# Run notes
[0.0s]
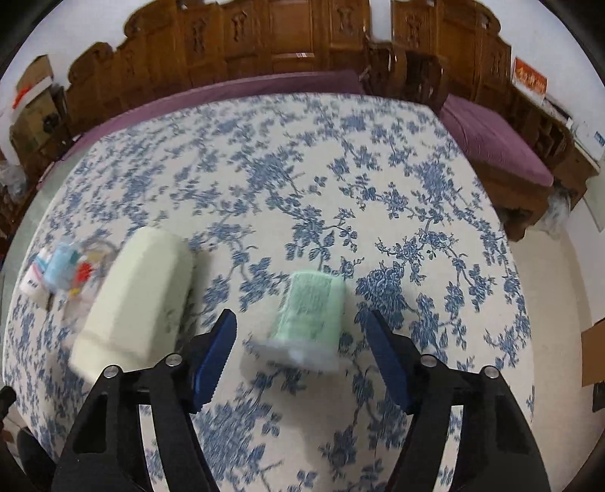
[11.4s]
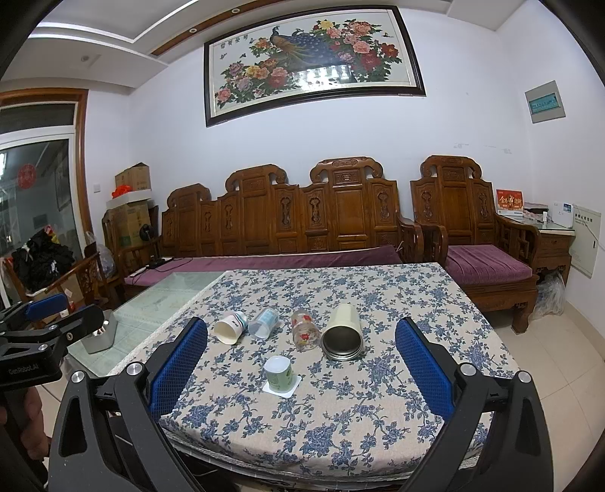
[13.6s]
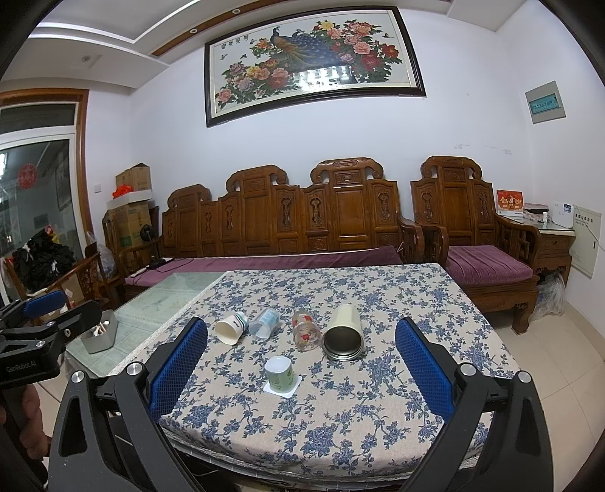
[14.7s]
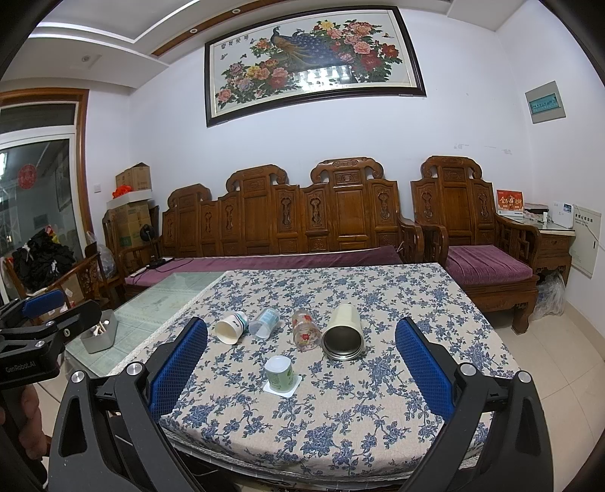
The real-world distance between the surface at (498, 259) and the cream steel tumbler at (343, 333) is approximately 118.9cm.
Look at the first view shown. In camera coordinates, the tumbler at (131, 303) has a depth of 12.8cm.
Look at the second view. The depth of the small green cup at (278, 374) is 37.8cm.
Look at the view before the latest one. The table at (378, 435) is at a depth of 27.1cm.
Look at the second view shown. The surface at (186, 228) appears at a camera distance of 195.0cm.
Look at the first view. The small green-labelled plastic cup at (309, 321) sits 13.9cm from the camera.
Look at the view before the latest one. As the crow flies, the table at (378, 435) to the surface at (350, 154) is 165.3cm.
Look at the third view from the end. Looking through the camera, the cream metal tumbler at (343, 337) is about 48.4cm away.
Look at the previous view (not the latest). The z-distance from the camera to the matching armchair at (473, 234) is 135.0cm.
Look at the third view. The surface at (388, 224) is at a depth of 153.8cm.
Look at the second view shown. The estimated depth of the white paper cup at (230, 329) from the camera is 54.9cm.
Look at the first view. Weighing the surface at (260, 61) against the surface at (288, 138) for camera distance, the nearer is the surface at (288, 138).
